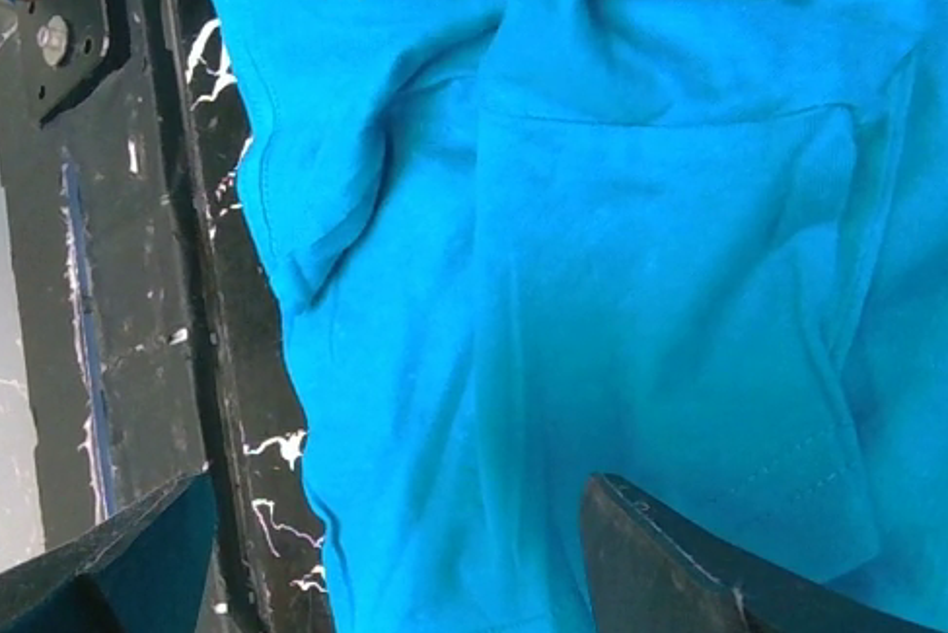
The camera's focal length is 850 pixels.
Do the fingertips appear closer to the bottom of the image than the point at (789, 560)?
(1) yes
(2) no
2
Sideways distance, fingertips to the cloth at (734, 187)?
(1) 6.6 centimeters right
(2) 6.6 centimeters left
1
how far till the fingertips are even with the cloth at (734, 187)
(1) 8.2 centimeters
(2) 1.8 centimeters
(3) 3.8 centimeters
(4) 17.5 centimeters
3
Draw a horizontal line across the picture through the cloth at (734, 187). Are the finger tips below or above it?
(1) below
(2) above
1
